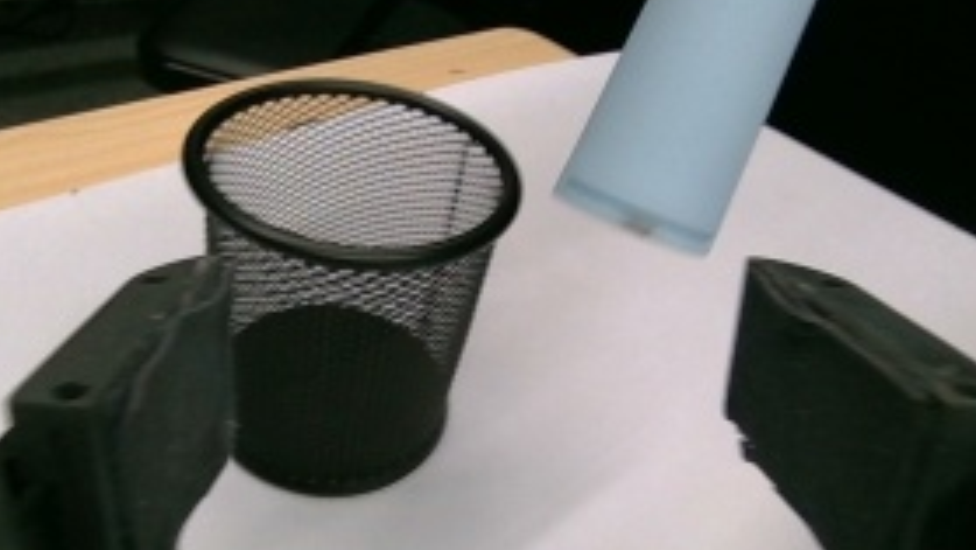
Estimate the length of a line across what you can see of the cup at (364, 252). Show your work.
Actual size ≈ 12.6 cm
Opposite edges: (334, 83), (405, 476)
Apparent size = √((405 - 334)² + (476 - 83)²) = 399 px
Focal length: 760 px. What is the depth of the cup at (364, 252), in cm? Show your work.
Distance from the camera = focal length · actual size / apparent size = 760 · 12.6 / 399 = 24.0 cm
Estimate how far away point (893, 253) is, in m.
0.401
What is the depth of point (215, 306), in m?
0.092
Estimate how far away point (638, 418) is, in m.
0.284
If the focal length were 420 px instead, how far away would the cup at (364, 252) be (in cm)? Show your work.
Distance from the camera = focal length · actual size / apparent size = 420 · 12.6 / 399 = 13.3 cm
